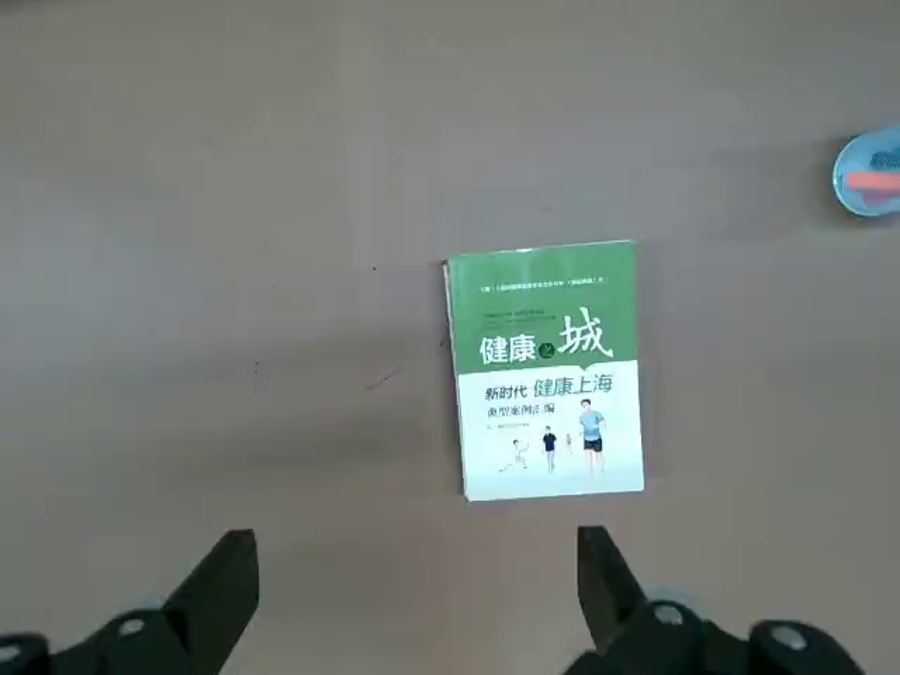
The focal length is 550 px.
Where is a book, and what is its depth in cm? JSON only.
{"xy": [542, 317], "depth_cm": 51.1}
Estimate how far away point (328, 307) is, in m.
0.55
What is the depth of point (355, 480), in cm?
57.1
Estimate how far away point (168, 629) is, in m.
0.10
